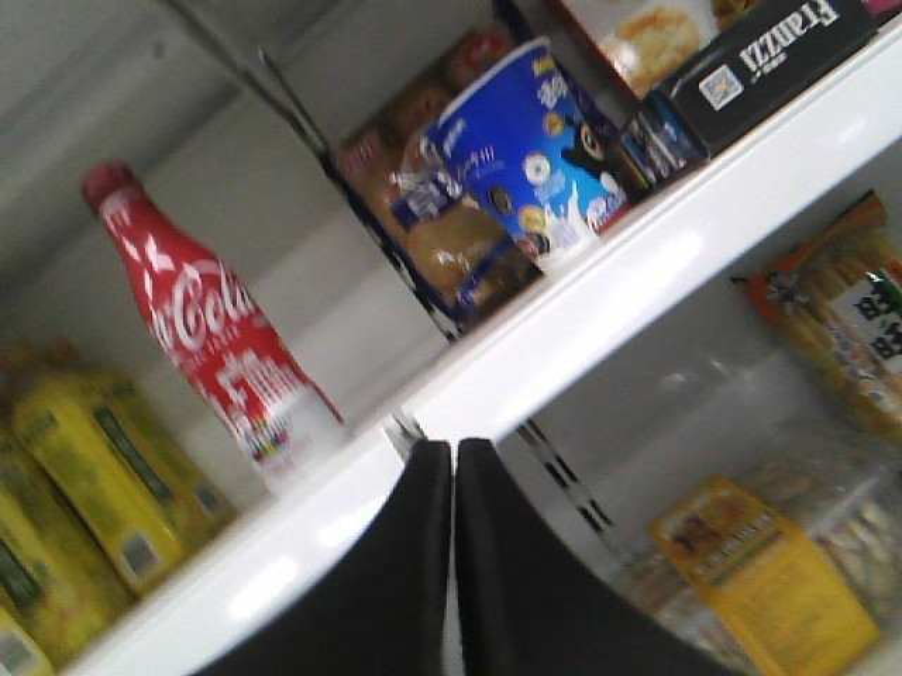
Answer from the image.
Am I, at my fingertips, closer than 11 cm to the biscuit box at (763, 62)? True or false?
False

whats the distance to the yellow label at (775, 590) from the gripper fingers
37.4 cm

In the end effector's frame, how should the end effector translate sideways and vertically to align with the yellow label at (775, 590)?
Right: 19.3 cm, then down: 23.1 cm

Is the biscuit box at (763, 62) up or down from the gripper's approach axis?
Up

